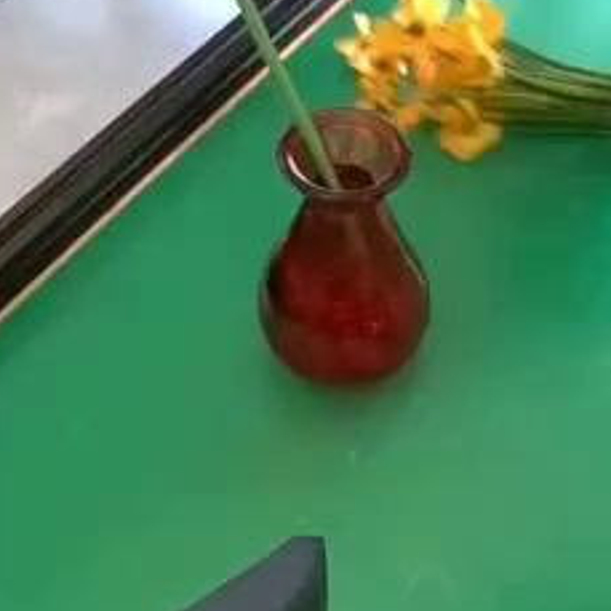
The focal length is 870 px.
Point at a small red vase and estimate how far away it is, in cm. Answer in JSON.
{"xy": [348, 281], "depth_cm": 31.7}
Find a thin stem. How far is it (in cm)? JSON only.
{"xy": [265, 44], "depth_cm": 28.7}
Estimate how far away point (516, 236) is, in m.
0.402
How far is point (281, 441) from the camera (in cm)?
33.8
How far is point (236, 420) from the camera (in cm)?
34.2
